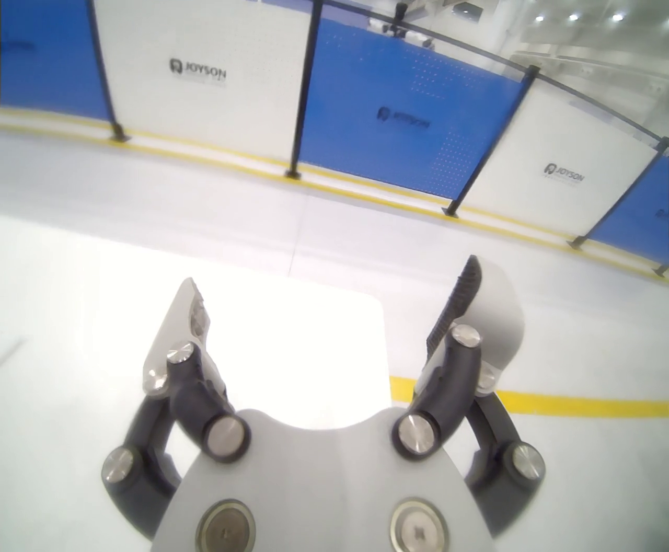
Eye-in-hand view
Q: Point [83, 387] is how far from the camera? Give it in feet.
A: 0.9 feet.
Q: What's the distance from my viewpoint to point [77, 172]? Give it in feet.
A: 5.1 feet.
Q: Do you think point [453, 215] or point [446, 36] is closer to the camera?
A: Point [446, 36].
